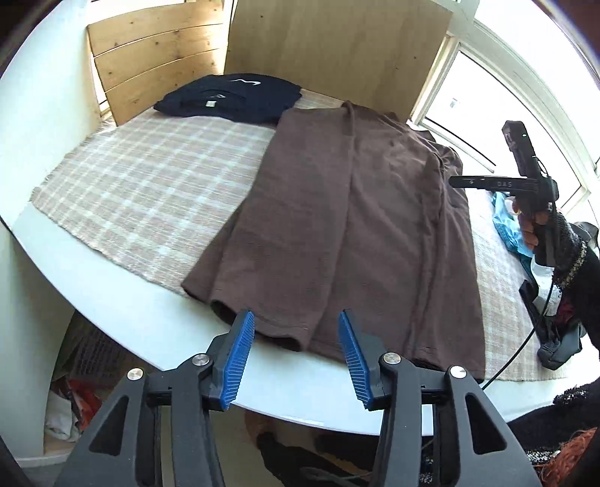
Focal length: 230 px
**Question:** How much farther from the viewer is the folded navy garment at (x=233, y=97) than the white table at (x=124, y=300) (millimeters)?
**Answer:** 196

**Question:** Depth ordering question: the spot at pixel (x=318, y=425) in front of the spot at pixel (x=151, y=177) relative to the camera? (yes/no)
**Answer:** yes

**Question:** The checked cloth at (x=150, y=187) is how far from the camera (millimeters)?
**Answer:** 253

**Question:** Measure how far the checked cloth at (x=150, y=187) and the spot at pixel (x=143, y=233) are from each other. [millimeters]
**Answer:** 74

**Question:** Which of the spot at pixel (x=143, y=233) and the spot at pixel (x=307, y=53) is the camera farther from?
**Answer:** spot at pixel (x=307, y=53)

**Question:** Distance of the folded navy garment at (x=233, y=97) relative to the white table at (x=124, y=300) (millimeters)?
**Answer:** 407

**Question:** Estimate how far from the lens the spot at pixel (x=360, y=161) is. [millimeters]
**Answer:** 355

